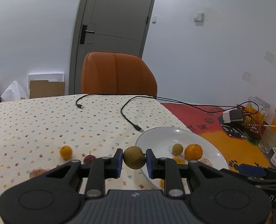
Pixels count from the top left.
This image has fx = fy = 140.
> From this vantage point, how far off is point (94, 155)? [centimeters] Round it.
About 25 centimeters
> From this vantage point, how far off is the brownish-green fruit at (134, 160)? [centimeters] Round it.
About 13 centimeters
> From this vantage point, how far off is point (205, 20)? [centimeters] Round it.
About 83 centimeters
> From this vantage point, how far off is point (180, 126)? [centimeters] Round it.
About 43 centimeters
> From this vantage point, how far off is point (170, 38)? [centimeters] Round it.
About 124 centimeters
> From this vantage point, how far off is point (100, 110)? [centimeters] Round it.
About 42 centimeters
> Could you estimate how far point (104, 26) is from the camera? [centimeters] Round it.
About 137 centimeters
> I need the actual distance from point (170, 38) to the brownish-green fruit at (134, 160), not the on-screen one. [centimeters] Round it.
About 140 centimeters
